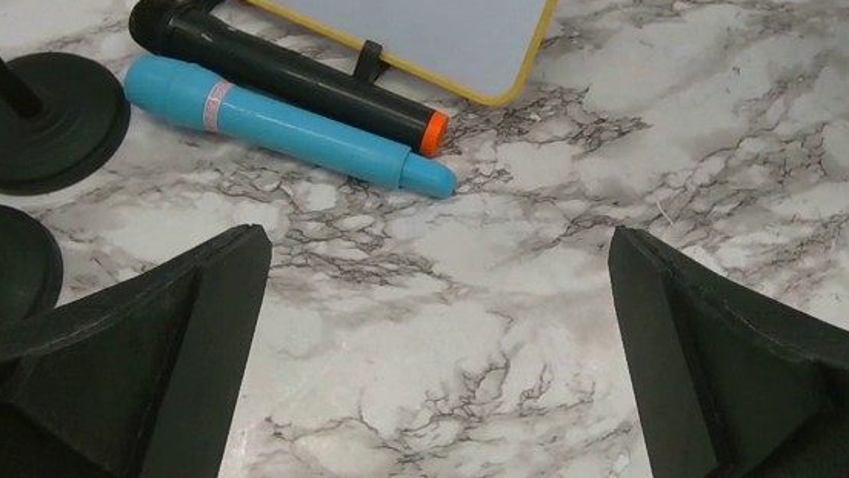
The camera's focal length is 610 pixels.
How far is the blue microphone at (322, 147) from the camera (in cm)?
41.3
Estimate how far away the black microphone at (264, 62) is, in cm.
43.9
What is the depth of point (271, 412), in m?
0.35
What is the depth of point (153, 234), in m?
0.40
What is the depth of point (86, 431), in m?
0.08
